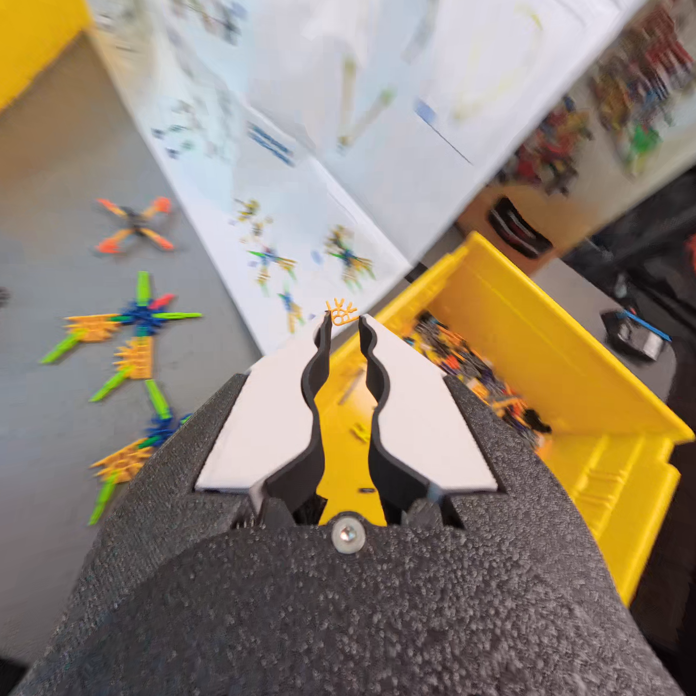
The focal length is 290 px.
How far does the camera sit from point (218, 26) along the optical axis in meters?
0.217

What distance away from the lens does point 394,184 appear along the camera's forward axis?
0.207 metres

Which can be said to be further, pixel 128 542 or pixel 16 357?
pixel 16 357

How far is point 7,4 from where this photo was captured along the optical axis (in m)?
0.278

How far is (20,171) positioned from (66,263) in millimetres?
118

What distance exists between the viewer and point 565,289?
37.0cm

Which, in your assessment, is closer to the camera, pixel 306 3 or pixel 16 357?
pixel 306 3

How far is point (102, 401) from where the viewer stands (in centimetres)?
24.0

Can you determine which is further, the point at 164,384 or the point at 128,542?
the point at 164,384

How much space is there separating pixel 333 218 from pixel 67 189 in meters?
0.277

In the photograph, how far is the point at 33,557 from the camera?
203 mm

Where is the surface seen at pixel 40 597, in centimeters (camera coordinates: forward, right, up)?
(19.7, -20.8, -16.9)

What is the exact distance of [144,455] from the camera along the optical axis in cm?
23.0

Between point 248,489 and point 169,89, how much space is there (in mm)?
471

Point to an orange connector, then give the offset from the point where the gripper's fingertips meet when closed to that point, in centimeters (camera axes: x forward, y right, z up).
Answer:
(342, 315), offset (0.2, -0.3, 0.3)

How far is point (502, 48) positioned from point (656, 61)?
0.114m

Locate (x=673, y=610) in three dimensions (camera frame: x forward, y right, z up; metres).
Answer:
(0.622, 0.693, -0.559)

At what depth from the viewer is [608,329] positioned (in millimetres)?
359
